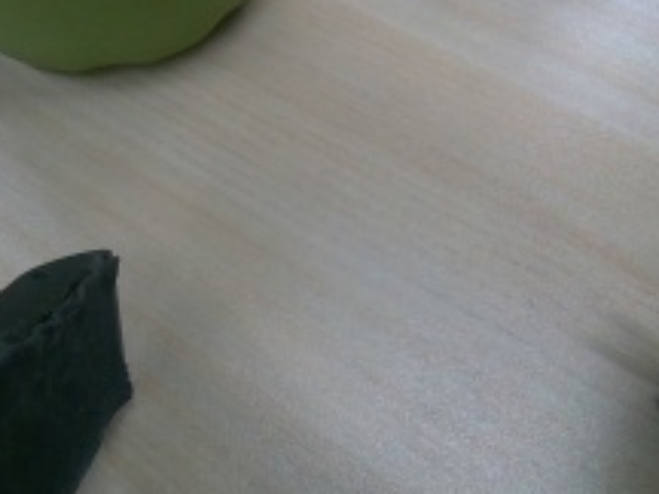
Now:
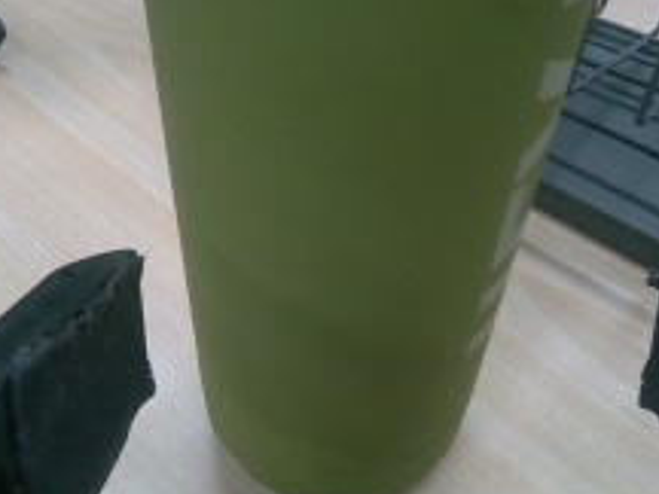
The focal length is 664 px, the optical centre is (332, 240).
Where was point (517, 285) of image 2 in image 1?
out of view
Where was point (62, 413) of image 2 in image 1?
on the gripper
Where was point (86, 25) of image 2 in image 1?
out of view
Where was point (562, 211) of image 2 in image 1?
out of view
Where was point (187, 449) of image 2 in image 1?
out of view
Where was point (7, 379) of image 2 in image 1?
on the gripper
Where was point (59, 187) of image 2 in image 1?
out of view
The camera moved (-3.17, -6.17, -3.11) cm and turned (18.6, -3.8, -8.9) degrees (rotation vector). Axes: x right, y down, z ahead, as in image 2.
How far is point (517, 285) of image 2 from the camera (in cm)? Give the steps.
Match in image 1: out of view, so can't triangulate
Depth ~ 22.8 cm
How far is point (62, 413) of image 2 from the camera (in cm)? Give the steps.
Match in image 1: it moves with the camera, so can't triangulate
Depth ~ 7.3 cm
